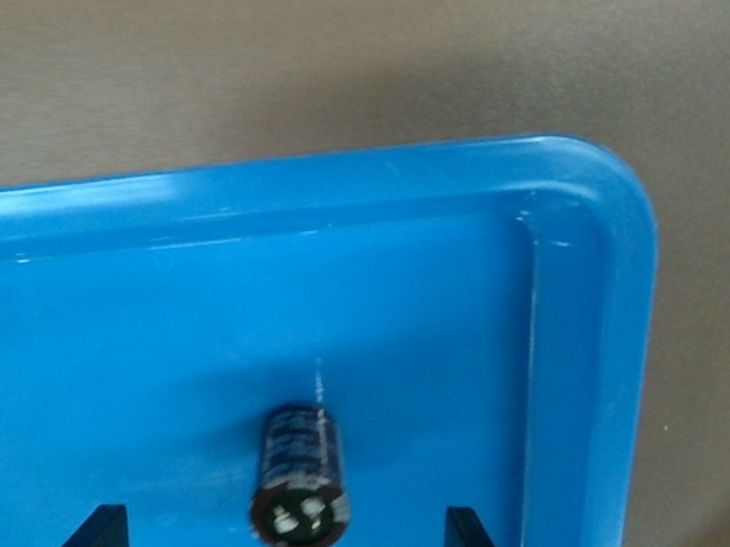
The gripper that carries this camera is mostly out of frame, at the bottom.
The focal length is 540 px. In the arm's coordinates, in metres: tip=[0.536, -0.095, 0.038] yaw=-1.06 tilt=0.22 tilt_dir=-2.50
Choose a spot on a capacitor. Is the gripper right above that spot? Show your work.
Capacitor: pixel (301, 480)
Going straight down, the gripper lands at: (286, 537)
Error right in the image ≈ 0.005 m
Error up in the image ≈ 0.021 m
Image right, in the arm's axes = (cos(yaw), sin(yaw)) = (cos(-1.06), sin(-1.06)) = (0.489, -0.872)
Image up, in the arm's axes = (-sin(yaw), cos(yaw)) = (0.872, 0.489)
Move = error right × image right + error up × image up = 0.005 × (0.489, -0.872) + 0.021 × (0.872, 0.489) = (0.021, 0.006) m
New position = tip + move = (0.536, -0.095) + (0.021, 0.006) = (0.557, -0.089) m
Length of the move = √(0.021² + 0.006²) = 0.022 m
Lined up (within 0.02 m)? 0.022 ≥ 0.02, so no
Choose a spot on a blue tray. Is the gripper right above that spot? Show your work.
Blue tray: pixel (79, 341)
Going straight down, the gripper lands at: (286, 537)
Error right in the image ≈ -0.071 m
Error up in the image ≈ 0.050 m
Image right, in the arm's axes = (cos(yaw), sin(yaw)) = (cos(-1.06), sin(-1.06)) = (0.489, -0.872)
Image up, in the arm's axes = (-sin(yaw), cos(yaw)) = (0.872, 0.489)
Move = error right × image right + error up × image up = -0.071 × (0.489, -0.872) + 0.050 × (0.872, 0.489) = (0.009, 0.086) m
New position = tip + move = (0.536, -0.095) + (0.009, 0.086) = (0.545, -0.009) m
Length of the move = √(0.009² + 0.086²) = 0.086 m
Lined up (within 0.02 m)? 0.086 ≥ 0.02, so no
